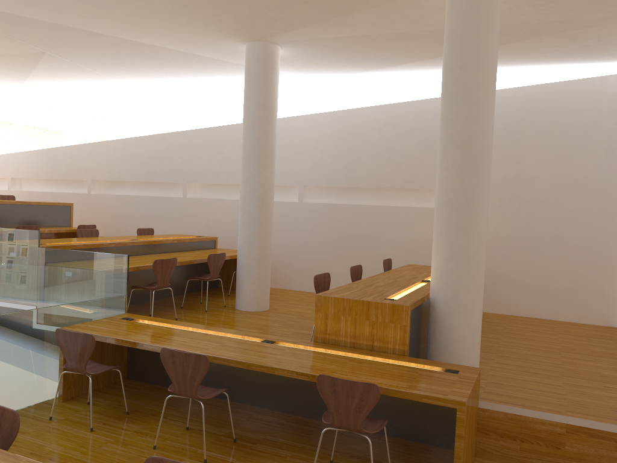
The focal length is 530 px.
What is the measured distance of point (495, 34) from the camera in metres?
4.19

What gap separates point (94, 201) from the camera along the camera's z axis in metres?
10.0

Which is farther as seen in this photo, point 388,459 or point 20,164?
point 20,164

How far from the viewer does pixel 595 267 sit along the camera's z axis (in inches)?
263

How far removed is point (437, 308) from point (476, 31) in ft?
7.20

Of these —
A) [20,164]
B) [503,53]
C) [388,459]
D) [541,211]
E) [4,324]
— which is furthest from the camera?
[20,164]

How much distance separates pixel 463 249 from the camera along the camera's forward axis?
4.20 metres

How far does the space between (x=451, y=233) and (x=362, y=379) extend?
58.8 inches

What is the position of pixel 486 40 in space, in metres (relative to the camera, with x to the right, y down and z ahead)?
(1.38, -1.48, 4.14)

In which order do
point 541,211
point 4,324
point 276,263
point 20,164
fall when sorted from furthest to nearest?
point 20,164 → point 276,263 → point 541,211 → point 4,324

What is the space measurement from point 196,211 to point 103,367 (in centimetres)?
521

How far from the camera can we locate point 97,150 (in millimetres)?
9979

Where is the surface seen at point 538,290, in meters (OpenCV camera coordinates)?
(2.99, 0.76, 6.95)

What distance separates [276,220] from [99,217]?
373 cm

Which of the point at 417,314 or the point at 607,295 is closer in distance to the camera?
the point at 417,314

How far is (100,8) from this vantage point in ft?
19.2

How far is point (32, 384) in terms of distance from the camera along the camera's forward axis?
13.8 ft

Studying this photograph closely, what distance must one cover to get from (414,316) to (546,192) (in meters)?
3.73

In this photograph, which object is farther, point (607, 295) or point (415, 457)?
point (607, 295)

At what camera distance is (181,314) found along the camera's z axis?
617 centimetres

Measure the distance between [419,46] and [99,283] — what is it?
4.34 meters

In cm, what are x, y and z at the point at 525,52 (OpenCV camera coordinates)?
(251, -207, 619)

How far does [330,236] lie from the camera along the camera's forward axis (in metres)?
8.12
